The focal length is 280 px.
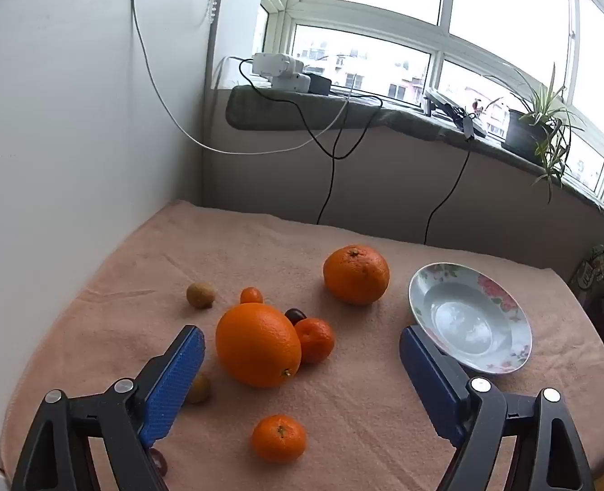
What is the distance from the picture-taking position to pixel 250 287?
12.16 inches

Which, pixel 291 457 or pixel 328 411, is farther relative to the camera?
pixel 328 411

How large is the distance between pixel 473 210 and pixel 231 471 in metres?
0.635

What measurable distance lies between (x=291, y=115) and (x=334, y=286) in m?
0.349

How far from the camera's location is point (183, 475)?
0.130 m

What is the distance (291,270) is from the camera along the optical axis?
0.341 metres

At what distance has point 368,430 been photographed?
0.183 metres

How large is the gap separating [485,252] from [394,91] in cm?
91.9

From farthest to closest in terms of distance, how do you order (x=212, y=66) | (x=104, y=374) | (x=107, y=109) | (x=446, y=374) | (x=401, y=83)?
(x=401, y=83) → (x=212, y=66) → (x=107, y=109) → (x=104, y=374) → (x=446, y=374)

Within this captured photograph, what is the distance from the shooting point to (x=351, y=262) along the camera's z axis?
28.7 cm

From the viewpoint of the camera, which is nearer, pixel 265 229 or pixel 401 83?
pixel 265 229

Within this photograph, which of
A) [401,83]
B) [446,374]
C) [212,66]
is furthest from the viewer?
[401,83]

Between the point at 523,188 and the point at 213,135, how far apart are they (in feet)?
2.345

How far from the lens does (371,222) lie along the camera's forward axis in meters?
0.574

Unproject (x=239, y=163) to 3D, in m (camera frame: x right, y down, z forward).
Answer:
(-0.127, -0.169, 0.543)

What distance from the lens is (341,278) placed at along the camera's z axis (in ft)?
0.935

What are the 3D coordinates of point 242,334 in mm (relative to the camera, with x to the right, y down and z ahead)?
(-43, 63, 189)

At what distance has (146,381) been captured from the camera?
6.9 centimetres

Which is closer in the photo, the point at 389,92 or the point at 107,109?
the point at 107,109

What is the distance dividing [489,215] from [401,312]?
426 millimetres

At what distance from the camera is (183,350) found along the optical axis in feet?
0.293

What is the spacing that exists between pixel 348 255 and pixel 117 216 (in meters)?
0.292

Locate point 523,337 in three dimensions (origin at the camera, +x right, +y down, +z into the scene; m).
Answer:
(0.271, 0.110, 0.245)
